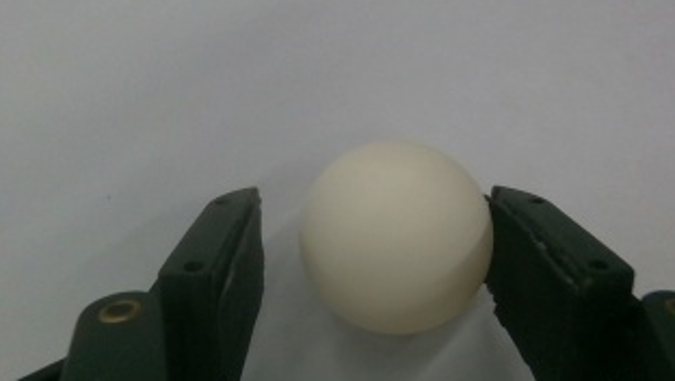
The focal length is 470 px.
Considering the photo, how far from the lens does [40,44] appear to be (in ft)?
0.460

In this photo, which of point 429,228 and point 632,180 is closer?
point 429,228

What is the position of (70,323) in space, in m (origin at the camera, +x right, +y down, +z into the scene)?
(-0.062, 0.031, 0.107)

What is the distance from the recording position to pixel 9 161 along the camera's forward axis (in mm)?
123

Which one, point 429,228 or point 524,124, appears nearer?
point 429,228

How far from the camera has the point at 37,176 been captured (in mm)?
122

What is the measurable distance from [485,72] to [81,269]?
0.126 meters

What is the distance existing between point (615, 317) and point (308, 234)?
48mm

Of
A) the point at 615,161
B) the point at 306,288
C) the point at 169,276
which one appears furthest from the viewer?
the point at 615,161

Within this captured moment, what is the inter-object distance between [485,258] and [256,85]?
86 millimetres

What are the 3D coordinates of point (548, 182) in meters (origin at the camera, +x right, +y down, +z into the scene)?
(0.058, -0.002, 0.131)

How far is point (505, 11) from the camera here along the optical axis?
0.515 ft

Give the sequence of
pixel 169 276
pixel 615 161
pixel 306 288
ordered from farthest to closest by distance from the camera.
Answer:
pixel 615 161 > pixel 306 288 > pixel 169 276

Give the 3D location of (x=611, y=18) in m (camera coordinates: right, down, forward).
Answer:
(0.092, -0.058, 0.159)

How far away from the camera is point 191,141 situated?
0.129m

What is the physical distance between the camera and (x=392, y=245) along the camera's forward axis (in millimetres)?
77

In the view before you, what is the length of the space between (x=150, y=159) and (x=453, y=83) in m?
0.091

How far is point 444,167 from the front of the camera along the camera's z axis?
83mm

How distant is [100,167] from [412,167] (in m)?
0.088

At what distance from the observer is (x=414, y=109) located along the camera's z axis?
0.138 m

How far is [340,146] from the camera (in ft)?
0.431

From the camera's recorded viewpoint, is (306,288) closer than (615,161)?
Yes

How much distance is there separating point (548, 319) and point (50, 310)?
0.106 m
